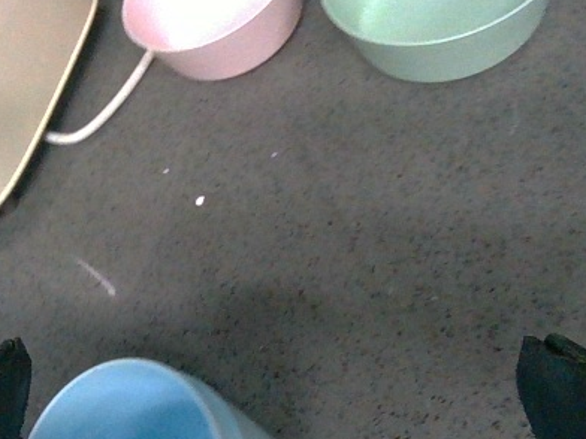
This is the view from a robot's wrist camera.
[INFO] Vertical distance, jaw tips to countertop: 17.1 cm.
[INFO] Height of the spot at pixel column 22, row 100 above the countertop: 4.5 cm.
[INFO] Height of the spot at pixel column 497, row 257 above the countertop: 0.0 cm.
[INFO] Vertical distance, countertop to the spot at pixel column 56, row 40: 4.2 cm.
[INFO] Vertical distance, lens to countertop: 26.4 cm.
